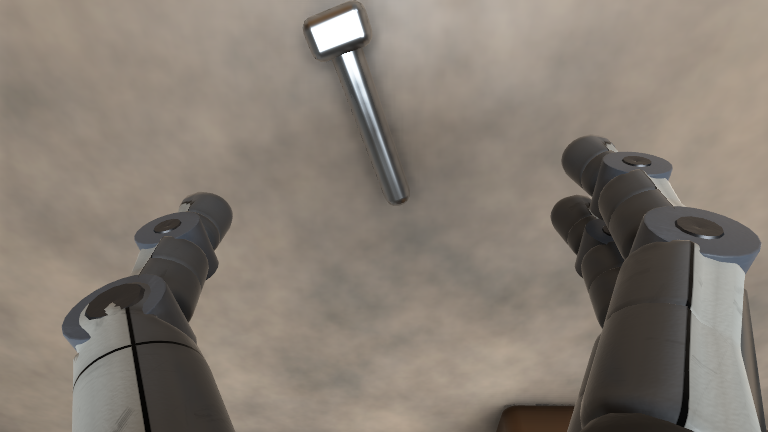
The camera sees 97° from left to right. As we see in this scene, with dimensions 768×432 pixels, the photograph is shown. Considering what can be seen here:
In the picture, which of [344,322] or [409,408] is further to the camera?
[409,408]

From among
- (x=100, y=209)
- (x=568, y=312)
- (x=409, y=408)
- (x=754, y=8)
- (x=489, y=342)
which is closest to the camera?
(x=754, y=8)

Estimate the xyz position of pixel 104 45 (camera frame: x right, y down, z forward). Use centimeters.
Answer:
(-16.1, -9.8, 19.7)

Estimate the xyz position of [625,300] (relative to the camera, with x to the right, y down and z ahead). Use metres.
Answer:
(0.040, 0.014, 0.057)

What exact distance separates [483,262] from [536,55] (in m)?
0.152

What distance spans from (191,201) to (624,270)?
0.128 metres

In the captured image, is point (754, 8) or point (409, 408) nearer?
point (754, 8)

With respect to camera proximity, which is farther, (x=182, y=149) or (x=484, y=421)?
(x=484, y=421)

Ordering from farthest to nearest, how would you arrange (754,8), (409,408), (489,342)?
(409,408) → (489,342) → (754,8)

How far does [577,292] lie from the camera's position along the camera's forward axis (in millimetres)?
292

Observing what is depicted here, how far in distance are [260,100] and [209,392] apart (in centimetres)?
18.8

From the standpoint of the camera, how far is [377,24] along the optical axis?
191 mm

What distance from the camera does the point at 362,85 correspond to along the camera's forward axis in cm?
19.1

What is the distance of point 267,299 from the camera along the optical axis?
0.299 m

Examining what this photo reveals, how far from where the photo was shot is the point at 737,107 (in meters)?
0.213

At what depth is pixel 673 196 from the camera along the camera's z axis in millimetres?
82

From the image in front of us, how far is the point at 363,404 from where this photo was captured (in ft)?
1.245

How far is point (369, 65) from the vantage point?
0.662 ft

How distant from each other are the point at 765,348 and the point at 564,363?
0.611 ft

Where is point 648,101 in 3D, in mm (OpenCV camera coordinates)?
(163, -70, 211)

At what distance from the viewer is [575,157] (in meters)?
0.111

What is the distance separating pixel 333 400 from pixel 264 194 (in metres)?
0.255

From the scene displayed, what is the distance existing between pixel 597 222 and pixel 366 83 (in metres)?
0.136
